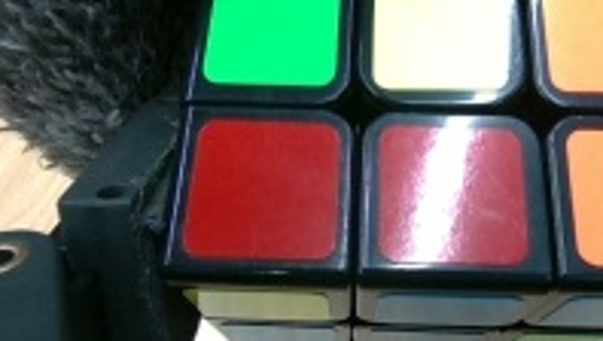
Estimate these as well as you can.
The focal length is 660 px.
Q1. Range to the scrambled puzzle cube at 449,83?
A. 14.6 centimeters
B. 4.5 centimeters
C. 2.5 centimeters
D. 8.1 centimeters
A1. D. 8.1 centimeters

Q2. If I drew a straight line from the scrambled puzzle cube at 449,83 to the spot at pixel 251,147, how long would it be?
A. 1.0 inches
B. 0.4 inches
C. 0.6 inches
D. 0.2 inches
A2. A. 1.0 inches

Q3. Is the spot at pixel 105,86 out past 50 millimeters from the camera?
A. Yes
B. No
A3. A. Yes

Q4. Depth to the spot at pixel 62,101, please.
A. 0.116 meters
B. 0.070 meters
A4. A. 0.116 meters

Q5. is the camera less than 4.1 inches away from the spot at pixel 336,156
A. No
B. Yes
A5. B. Yes

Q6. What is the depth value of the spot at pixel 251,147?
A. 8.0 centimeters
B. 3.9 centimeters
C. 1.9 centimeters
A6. A. 8.0 centimeters

